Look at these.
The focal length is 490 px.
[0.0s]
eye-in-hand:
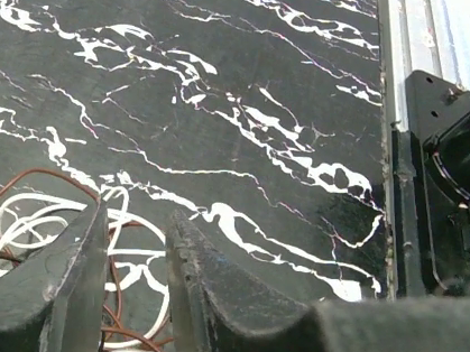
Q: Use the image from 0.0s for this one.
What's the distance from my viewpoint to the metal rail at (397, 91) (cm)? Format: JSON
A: {"value_cm": 40.6}
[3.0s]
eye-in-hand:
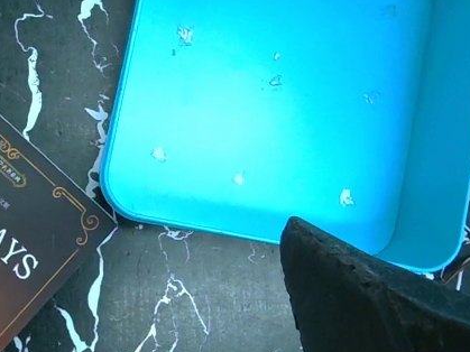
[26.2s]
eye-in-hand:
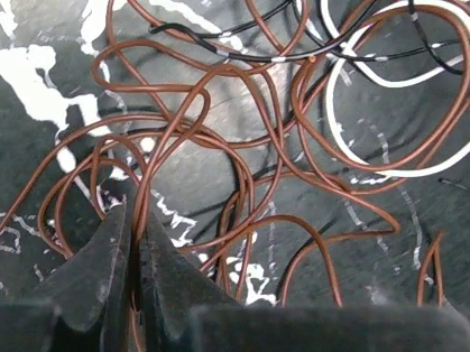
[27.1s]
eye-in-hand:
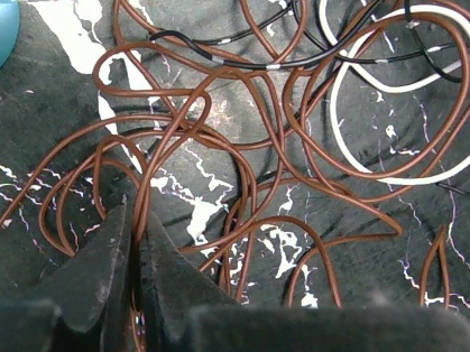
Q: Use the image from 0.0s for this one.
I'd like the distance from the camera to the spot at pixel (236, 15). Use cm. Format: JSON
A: {"value_cm": 38.5}
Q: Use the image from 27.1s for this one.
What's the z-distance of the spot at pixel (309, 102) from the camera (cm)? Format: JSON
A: {"value_cm": 17.0}
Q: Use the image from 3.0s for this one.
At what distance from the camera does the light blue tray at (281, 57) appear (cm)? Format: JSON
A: {"value_cm": 30.0}
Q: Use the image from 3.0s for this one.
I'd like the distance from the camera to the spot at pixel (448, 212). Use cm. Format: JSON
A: {"value_cm": 27.8}
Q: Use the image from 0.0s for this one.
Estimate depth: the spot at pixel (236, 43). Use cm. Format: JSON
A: {"value_cm": 36.4}
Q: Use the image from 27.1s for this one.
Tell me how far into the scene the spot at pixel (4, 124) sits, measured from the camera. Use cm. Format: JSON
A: {"value_cm": 14.1}
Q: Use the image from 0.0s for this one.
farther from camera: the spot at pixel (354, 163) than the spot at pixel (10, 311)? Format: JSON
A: {"value": true}
